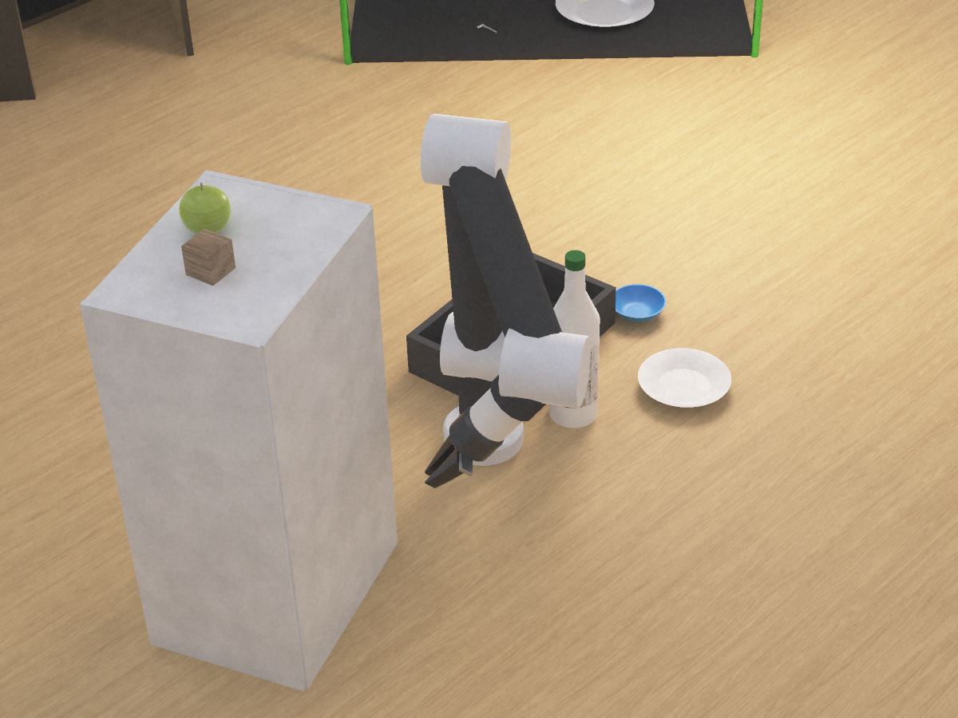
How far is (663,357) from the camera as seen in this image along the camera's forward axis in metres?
2.87

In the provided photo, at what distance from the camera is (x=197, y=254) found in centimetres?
207.7

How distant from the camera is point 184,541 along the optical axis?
7.444ft

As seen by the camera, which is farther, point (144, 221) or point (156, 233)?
point (144, 221)

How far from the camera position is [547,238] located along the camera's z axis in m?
3.17

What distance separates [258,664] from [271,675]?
2.3cm

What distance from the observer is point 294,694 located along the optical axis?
236.3cm

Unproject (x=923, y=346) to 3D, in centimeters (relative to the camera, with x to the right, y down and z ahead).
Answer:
(72.3, -2.0, 290.2)

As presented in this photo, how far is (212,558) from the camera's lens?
7.438 feet

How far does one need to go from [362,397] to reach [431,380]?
1.779 ft

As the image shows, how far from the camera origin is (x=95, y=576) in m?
2.54

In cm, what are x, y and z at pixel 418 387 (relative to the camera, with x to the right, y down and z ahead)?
(-9.6, 4.5, 285.3)

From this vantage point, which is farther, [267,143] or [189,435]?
[267,143]

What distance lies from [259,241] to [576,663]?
2.358ft

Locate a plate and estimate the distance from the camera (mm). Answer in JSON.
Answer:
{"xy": [684, 377], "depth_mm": 2849}

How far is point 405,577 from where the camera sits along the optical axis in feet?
8.28

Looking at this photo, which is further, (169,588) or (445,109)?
(445,109)

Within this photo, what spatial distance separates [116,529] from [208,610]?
1.111 feet
